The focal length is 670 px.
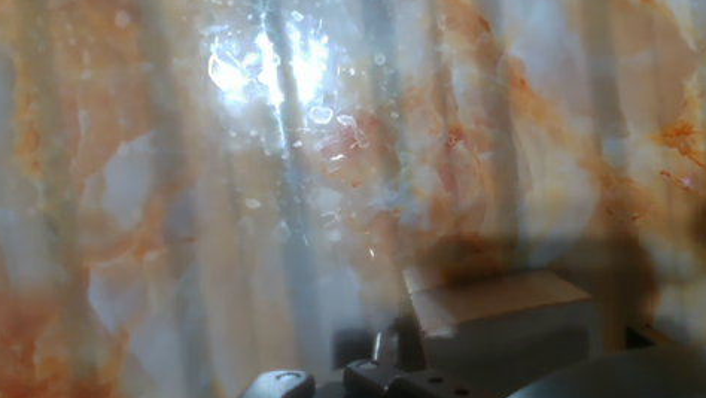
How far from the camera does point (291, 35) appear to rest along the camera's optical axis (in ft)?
0.901

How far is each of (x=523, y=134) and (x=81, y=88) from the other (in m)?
0.180

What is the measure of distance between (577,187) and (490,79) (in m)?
0.058

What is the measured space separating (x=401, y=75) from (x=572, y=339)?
12.4 centimetres

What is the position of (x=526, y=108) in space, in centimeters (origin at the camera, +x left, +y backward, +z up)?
(-7.2, -27.6, 3.8)

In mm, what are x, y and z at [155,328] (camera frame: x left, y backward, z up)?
(80, -282, -53)

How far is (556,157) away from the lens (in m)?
0.277

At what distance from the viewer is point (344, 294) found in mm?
281

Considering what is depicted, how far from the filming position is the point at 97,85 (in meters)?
0.276

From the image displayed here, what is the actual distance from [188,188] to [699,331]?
22.3cm

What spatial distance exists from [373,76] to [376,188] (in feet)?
0.151

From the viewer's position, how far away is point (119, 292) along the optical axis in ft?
0.923

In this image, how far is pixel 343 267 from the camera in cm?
28.0

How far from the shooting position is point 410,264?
280mm

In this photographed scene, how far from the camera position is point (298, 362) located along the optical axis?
283mm

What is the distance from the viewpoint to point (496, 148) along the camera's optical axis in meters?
0.277

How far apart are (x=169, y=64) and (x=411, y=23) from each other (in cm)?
9.9

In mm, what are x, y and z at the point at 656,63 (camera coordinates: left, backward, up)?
(-127, -274, 57)
